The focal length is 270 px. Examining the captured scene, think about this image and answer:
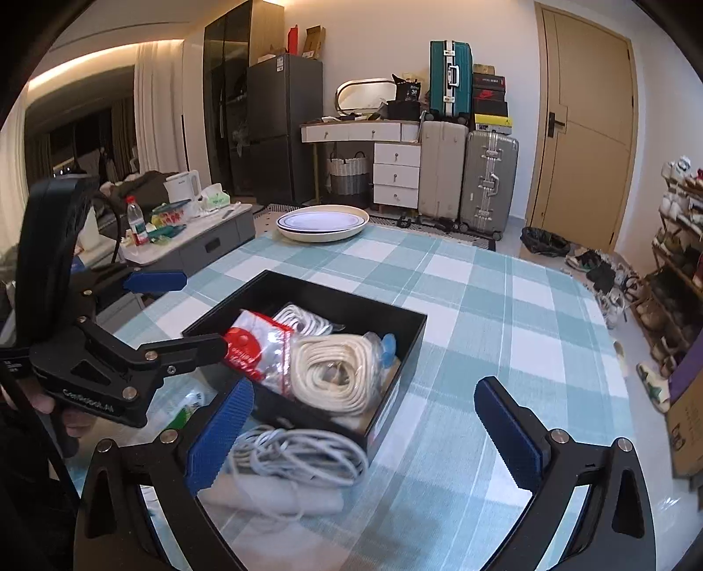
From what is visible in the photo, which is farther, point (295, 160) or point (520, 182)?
point (295, 160)

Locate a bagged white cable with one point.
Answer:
(303, 319)

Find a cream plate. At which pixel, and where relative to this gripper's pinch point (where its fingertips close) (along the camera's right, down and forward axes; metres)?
(322, 237), offset (-0.079, -0.160, 0.354)

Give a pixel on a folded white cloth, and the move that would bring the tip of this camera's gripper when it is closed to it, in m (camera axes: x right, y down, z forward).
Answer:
[272,496], offset (-0.059, 0.084, 0.001)

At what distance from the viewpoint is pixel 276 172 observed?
2105 mm

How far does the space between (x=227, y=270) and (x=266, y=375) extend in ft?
0.96

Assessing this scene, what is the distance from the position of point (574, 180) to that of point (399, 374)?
7.876 ft

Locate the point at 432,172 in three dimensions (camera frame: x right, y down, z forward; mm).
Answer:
(461, -898, 1648)

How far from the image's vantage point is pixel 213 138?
2.23 m

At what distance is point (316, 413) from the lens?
144 mm

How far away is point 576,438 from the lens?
6.98 inches

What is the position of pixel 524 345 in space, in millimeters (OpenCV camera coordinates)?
(197, 50, 288)

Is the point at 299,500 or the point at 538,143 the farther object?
the point at 538,143

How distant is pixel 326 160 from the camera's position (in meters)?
2.15

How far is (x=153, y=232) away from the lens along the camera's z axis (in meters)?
0.88

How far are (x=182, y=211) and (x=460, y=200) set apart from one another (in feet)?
5.54

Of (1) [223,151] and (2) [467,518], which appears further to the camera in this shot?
(1) [223,151]

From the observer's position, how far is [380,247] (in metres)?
0.49

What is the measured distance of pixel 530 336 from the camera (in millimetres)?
299

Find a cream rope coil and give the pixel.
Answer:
(333,369)

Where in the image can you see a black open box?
[413,343]

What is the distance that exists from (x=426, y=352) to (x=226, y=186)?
3140mm
